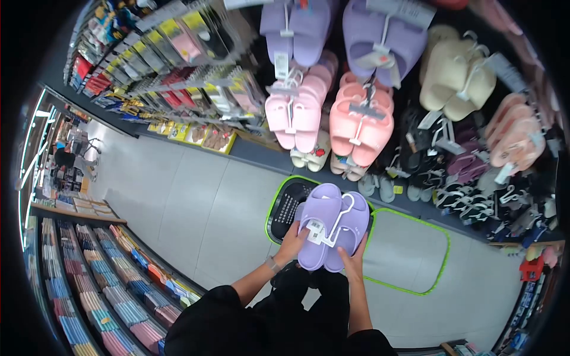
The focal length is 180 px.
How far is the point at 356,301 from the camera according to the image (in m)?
0.410

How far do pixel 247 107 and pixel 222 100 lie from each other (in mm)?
119

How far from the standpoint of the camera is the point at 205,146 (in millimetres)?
1406

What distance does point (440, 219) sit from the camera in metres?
1.056

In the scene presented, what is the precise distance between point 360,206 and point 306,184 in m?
0.521

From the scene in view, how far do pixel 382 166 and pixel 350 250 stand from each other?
0.606 metres

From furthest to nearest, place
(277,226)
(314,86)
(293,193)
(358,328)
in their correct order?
(293,193), (277,226), (314,86), (358,328)

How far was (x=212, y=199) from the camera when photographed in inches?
58.69

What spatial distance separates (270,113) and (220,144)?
39.15 inches

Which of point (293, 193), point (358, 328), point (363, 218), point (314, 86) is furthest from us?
point (293, 193)

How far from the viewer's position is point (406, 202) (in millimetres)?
1127

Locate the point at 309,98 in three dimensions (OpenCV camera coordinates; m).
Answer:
(0.050, -0.300, 0.540)

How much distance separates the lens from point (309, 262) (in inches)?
18.90

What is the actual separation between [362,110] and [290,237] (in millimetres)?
401

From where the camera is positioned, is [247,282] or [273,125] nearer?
[247,282]

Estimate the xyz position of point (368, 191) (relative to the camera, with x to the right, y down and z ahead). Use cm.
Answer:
(48.8, 0.9, 111.4)

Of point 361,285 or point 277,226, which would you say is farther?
point 277,226

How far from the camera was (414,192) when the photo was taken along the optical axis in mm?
1099

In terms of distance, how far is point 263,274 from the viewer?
445mm

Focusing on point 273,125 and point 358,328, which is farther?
point 273,125

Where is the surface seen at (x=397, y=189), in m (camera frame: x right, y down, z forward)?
(0.713, -0.003, 1.106)

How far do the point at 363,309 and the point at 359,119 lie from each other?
1.919 feet

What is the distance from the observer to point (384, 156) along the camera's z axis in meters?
0.851
